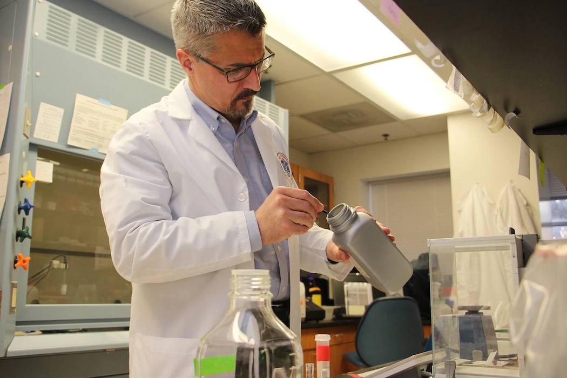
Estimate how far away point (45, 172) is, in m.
1.936
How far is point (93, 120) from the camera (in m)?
2.111
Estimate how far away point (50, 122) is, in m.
1.934
